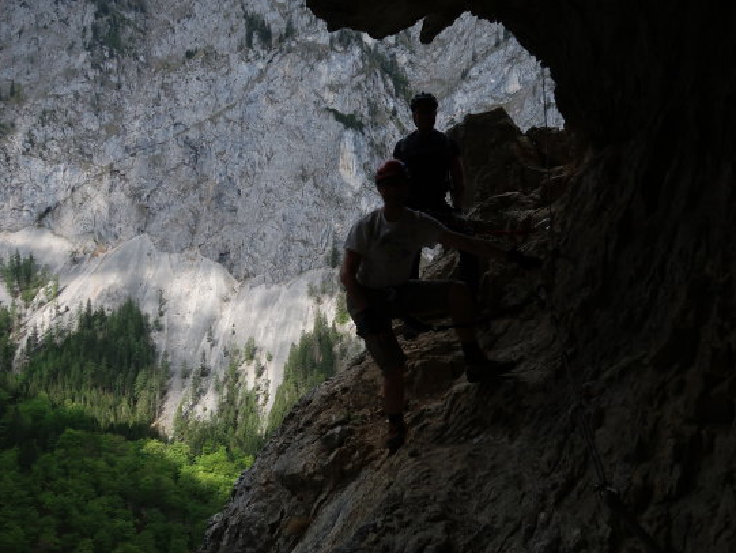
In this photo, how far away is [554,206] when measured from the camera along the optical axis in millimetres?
8365

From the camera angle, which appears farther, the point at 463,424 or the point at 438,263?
the point at 438,263

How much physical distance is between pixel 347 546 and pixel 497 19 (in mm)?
5857

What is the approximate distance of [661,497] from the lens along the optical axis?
3.81 m

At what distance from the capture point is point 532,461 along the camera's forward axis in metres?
5.05

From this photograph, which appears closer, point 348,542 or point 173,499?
point 348,542

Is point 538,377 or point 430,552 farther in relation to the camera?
point 538,377

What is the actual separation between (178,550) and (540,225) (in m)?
50.1

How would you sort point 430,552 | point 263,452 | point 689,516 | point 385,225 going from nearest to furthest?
point 689,516 → point 430,552 → point 385,225 → point 263,452

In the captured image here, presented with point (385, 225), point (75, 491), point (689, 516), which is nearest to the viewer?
point (689, 516)

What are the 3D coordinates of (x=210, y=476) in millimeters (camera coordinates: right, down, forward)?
(-15152, 19135, 69212)

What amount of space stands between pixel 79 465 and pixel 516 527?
217 feet

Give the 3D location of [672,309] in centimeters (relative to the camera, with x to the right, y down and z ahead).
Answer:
(185, 20, 447)

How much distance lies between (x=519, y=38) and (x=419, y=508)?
5.47 m

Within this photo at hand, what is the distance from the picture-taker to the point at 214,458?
75.0 m

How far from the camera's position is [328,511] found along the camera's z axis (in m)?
7.08

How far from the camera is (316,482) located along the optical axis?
7.96 meters

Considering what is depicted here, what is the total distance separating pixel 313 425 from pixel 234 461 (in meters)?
70.1

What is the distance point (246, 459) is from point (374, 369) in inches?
2757

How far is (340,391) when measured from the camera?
9.72 meters

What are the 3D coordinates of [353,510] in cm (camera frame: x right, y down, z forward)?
(-13, 202, 629)

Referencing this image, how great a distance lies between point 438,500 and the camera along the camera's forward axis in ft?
17.1

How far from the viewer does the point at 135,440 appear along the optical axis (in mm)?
78233
